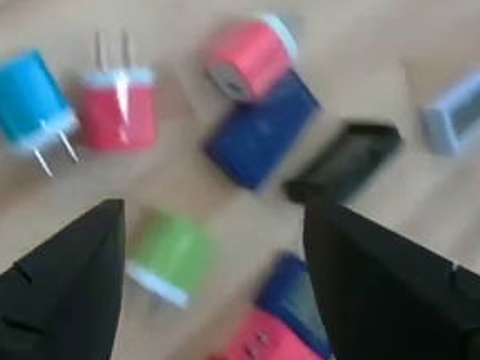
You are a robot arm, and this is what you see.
<question>As seen in the photo, which lies farther from the camera: the pink plug at x=249, y=55 or the teal plug at x=24, y=100?</question>
<answer>The pink plug.</answer>
<question>I'm about to grab the green plug at x=169, y=254. How wide is it?</question>
<answer>36 mm.</answer>
<question>Need to know the nearer one: the red plug at x=119, y=109 or the navy block at x=264, y=130.</question>
<answer>The red plug.</answer>
